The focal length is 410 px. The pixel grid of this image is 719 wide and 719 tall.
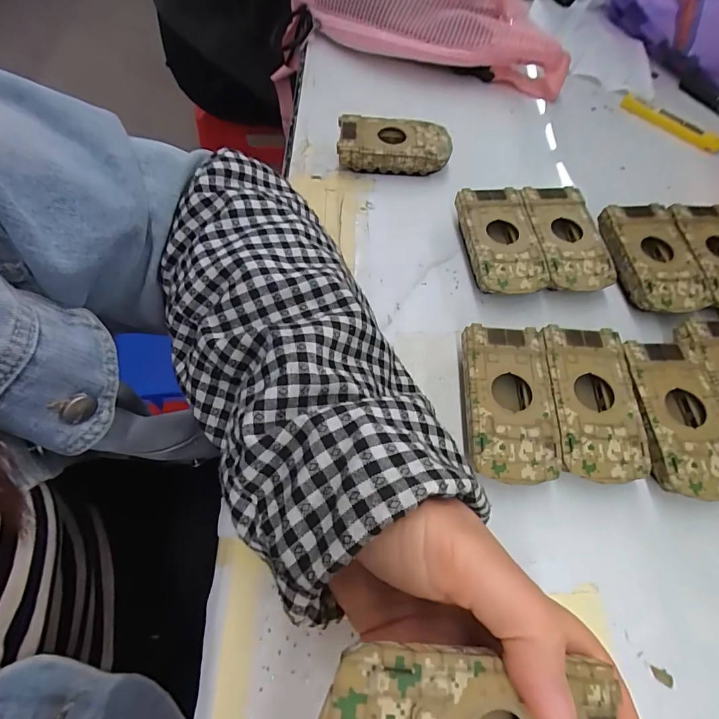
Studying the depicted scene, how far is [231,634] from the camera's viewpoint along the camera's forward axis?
0.203 m

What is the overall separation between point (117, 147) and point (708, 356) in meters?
0.371

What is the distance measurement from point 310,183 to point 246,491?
28.6 cm

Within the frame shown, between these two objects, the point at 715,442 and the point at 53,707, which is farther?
the point at 715,442

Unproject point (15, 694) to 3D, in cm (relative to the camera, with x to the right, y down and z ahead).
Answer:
(-15.4, 15.0, 18.5)

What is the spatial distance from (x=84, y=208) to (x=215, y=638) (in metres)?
0.221

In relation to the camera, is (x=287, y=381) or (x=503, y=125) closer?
(x=287, y=381)

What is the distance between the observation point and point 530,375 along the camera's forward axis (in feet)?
0.833

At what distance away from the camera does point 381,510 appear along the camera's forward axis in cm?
13.4

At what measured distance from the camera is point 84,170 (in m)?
0.207

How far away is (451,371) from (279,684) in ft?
0.640

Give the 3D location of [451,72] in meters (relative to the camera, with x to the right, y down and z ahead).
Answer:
(0.095, -0.298, 0.429)

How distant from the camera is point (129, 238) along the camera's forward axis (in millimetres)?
222

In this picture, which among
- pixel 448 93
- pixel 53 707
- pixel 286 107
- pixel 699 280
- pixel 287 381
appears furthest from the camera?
pixel 286 107

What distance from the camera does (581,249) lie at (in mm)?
304

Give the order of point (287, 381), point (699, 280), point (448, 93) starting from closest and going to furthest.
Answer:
point (287, 381)
point (699, 280)
point (448, 93)

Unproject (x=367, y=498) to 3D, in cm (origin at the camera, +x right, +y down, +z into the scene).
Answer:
(0.3, 4.6, 13.8)

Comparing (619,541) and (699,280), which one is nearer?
(619,541)

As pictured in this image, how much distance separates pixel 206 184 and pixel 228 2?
49.3 cm

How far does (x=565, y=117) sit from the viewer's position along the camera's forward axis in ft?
1.462

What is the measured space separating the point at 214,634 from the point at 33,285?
197mm

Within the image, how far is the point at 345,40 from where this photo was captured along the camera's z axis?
1.463 ft

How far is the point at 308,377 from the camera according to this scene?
0.580 ft
